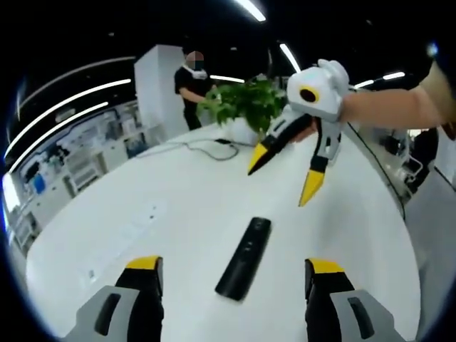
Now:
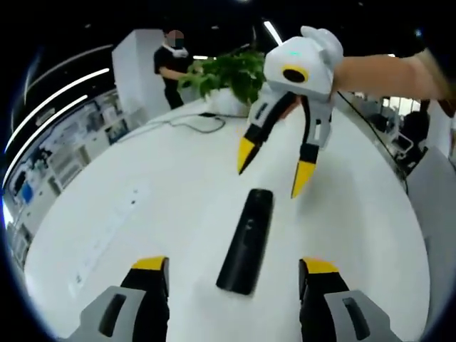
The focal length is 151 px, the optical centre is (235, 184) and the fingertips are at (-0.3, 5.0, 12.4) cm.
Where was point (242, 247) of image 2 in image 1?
[240, 264]
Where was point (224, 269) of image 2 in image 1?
[223, 279]
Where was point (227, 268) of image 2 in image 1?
[226, 278]
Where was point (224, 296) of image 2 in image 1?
[221, 301]
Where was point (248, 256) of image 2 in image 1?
[244, 271]
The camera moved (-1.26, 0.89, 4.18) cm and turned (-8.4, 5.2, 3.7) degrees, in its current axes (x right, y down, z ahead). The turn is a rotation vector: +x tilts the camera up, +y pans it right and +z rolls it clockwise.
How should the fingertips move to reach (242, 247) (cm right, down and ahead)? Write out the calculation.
In image 1: (240, 264)
Lens distortion: too large to triangulate
Depth by eye ≈ 16.2 cm
Right of the camera ≈ 0.7 cm
Down from the camera ≈ 7.2 cm
From the fingertips = (right, down, depth) - fingertips = (0.7, 7.2, 16.2) - (-0.3, 5.0, 12.4) = (1.0, 2.2, 3.8) cm
Between the fingers? no
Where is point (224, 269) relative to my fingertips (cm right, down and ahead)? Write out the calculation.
In image 1: (223, 279)
Lens distortion: too large to triangulate
Depth by eye ≈ 14.4 cm
Right of the camera ≈ -1.2 cm
Down from the camera ≈ 9.2 cm
From the fingertips = (right, down, depth) - fingertips = (-1.2, 9.2, 14.4) - (-0.3, 5.0, 12.4) = (-0.9, 4.2, 2.0) cm
Between the fingers? no
